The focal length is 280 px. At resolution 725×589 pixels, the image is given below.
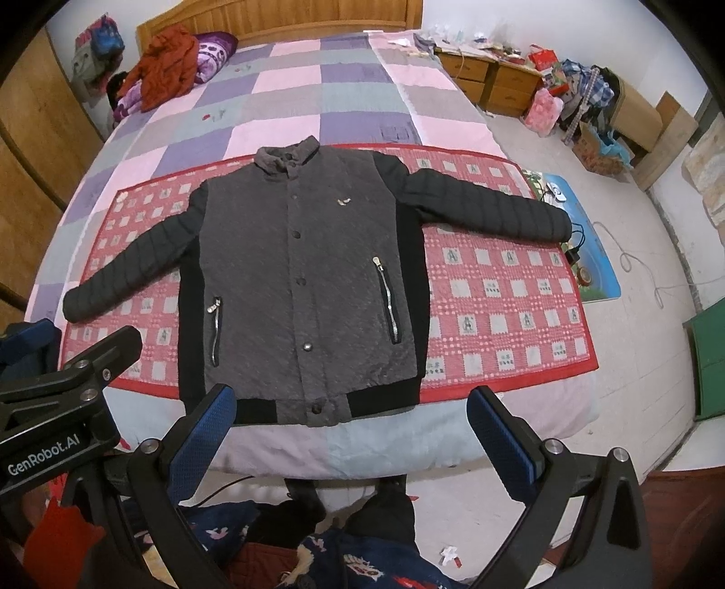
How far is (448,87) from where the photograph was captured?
90.9 cm

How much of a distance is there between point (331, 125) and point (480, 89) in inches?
58.74

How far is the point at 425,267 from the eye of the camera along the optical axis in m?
0.51

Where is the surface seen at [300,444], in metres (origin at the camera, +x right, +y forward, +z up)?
(-0.088, 0.406, -0.222)

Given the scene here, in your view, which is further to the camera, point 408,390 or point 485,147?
point 485,147

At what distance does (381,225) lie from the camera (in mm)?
533

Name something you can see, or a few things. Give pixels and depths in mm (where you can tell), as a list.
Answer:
- orange garment [168, 64]
- grey quilted jacket [295, 290]: 478 mm
- red checked mat [499, 308]: 505 mm

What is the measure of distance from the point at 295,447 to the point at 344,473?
3.65 inches

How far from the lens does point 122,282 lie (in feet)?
1.57

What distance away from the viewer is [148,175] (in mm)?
698

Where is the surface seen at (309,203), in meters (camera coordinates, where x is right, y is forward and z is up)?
(-0.096, 0.552, 0.214)

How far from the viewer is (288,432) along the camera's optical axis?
411 millimetres

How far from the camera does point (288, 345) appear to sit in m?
0.45

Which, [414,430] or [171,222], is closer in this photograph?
[414,430]

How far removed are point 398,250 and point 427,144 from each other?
437mm

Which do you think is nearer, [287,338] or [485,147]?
[287,338]

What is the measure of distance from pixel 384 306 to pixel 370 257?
0.328ft

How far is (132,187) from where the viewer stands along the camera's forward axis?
2.214ft
